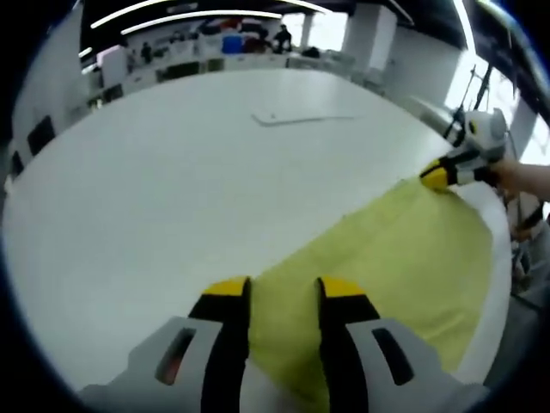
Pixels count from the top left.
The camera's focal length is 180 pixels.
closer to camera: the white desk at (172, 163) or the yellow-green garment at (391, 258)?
The yellow-green garment

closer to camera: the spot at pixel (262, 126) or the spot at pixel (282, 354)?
The spot at pixel (282, 354)

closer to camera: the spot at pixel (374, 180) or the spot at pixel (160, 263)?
The spot at pixel (160, 263)

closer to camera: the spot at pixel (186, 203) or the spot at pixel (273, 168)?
The spot at pixel (186, 203)

